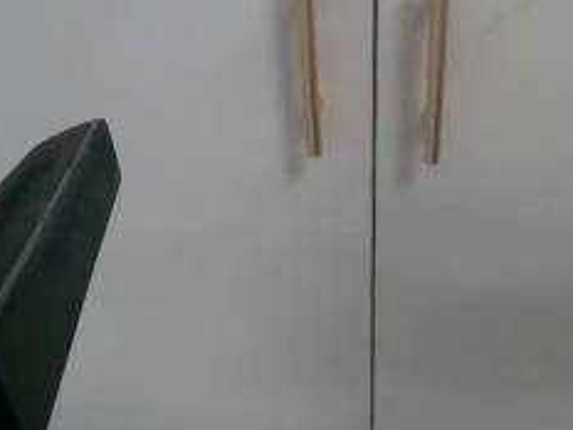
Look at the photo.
sensor-to-spot at (403, 8) distance (centimeters):
50.8
measured depth of the cabinet doors at pixel (374, 193) (centimeters):
62.8
which farther the spot at (500, 90) vs the spot at (137, 408):
spot at (137, 408)
point-to-point distance the spot at (137, 408)–the spot at (149, 391) (centimeters):
4.0
lens-to-spot at (309, 240) distance (centimeters):
67.5
camera depth of the spot at (428, 85) (centimeters):
50.9
the spot at (149, 391) observed depth (centimeters):
86.9
the spot at (403, 8) → the spot at (309, 240) length (centimeters):
23.4
